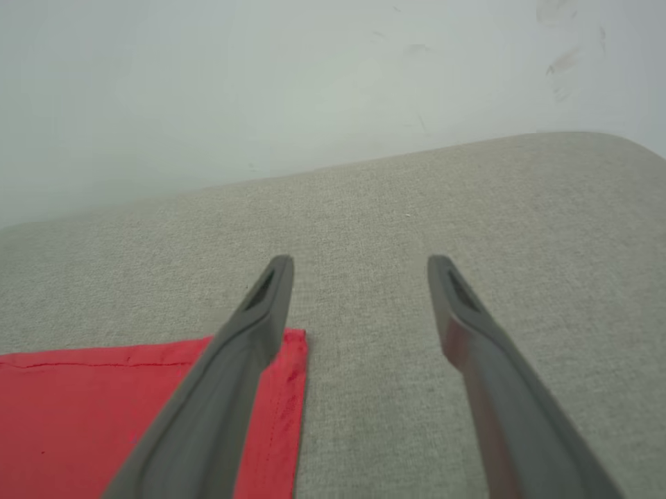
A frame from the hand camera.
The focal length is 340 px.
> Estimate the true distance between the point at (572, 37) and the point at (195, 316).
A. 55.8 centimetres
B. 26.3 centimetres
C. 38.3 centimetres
A
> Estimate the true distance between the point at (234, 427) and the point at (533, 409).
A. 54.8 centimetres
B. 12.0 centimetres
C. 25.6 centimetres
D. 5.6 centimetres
D
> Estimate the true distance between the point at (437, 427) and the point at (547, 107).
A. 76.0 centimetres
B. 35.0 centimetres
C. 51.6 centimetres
C
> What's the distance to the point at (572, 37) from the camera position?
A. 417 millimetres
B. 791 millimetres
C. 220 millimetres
A
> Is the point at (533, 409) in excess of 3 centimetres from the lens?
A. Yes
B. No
A
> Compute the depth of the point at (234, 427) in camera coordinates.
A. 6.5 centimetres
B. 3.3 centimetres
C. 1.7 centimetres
A
